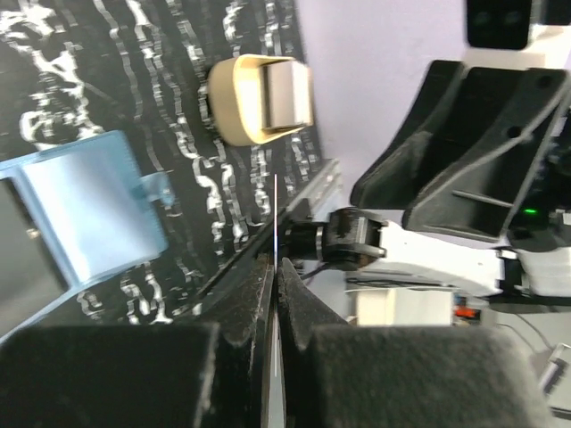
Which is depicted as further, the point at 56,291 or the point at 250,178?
the point at 250,178

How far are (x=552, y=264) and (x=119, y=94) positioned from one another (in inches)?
19.70

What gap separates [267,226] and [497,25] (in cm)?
36.4

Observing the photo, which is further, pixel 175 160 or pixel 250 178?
pixel 250 178

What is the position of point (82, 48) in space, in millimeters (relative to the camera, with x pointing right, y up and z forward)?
(-151, 129, 266)

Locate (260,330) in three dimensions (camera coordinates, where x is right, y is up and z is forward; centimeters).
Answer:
(-0.4, -2.4, 7.4)

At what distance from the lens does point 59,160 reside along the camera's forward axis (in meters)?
0.23

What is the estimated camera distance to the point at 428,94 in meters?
0.23

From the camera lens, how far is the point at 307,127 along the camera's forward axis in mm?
656

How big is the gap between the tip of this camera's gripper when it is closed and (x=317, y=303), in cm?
5.9

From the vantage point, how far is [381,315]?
0.86m

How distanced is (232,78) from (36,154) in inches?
8.33

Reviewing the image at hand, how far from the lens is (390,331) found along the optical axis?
3.4cm

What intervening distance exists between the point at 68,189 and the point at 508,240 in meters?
0.37

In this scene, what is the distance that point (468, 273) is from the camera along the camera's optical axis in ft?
1.62

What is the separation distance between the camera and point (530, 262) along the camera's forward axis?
0.43 metres

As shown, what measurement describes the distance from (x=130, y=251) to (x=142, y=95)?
0.15 meters

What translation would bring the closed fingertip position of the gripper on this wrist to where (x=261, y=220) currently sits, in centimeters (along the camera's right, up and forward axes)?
(-2.3, 1.3, 35.6)

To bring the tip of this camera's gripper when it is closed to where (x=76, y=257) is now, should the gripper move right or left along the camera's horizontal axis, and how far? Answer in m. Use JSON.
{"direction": "left", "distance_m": 0.144}

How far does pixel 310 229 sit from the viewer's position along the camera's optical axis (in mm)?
531

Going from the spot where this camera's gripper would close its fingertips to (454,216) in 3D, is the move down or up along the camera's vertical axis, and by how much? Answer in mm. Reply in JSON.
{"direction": "up", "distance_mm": 19}

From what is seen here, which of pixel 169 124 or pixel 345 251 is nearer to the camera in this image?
pixel 169 124

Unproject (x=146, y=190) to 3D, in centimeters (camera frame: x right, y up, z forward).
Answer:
(-10.4, 2.1, 27.5)

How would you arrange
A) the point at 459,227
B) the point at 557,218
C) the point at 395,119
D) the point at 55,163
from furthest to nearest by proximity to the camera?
the point at 395,119 → the point at 557,218 → the point at 55,163 → the point at 459,227

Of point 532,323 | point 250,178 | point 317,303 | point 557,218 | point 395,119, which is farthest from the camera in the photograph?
point 532,323

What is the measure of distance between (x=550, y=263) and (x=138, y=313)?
0.46 meters

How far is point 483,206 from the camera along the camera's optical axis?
0.21 meters
